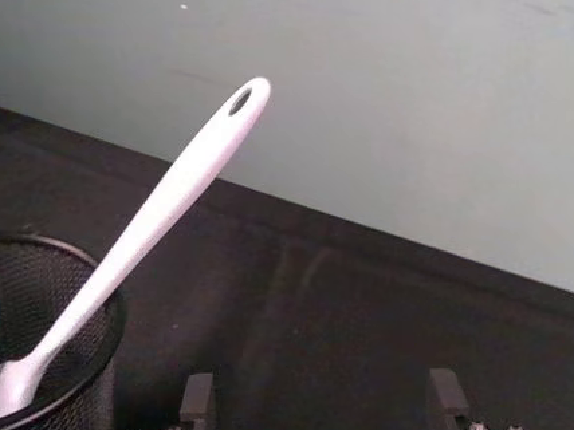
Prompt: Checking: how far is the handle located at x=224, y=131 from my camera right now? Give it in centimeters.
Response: Approx. 17.3 cm

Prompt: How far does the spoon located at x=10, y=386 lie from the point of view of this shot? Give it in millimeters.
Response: Approx. 193 mm

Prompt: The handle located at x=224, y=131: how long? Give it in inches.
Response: Approx. 5.2 in

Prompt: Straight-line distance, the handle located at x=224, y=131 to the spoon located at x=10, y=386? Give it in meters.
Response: Approx. 0.124 m

